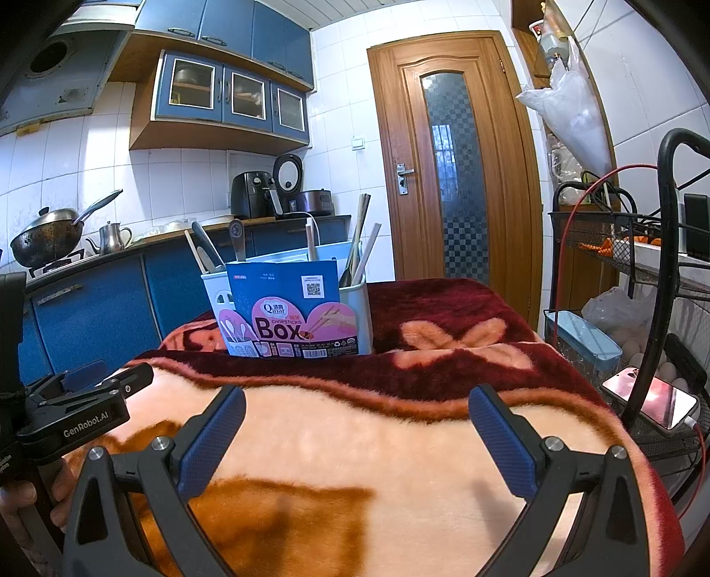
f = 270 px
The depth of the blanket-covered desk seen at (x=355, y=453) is 16cm.
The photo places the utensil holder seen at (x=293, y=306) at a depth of 26cm.
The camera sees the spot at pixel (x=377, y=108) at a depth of 128cm.
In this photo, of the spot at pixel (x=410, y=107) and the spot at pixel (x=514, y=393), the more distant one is the spot at pixel (x=410, y=107).
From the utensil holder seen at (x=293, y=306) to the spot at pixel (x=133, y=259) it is 66cm.
